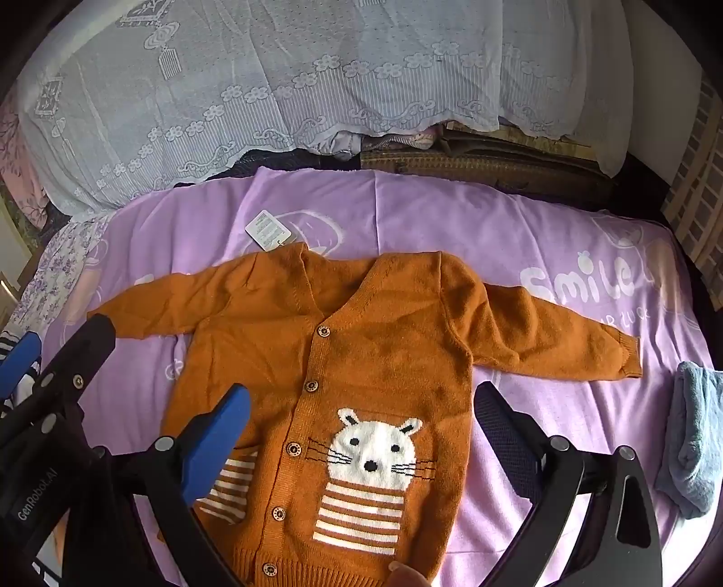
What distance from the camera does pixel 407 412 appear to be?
22.7 cm

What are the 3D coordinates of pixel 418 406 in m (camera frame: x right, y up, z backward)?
(0.048, -0.088, -0.230)

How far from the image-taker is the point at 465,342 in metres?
0.271

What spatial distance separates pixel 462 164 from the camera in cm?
51.3

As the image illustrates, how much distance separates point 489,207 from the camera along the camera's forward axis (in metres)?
0.372

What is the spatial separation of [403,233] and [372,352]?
180mm

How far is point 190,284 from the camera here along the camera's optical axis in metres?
0.345

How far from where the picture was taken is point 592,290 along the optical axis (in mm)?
293

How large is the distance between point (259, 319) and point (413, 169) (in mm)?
443

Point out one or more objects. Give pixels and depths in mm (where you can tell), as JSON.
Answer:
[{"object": "folded grey-blue cloth", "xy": [692, 434]}, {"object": "lilac blanket", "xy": [520, 235], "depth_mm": 341}, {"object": "lace-covered bedding", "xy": [316, 68]}, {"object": "orange knitted cardigan", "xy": [375, 325], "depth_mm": 284}]

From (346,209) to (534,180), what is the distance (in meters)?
0.475

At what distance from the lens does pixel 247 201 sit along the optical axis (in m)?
0.430

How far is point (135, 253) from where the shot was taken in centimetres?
37.5

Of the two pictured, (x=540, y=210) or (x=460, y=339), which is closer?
(x=460, y=339)

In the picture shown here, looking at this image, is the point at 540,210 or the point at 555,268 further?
the point at 540,210

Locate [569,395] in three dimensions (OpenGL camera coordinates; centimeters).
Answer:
(21.8, -9.4, -22.3)

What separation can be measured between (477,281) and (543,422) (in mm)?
173

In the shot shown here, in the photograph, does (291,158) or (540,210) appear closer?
(540,210)
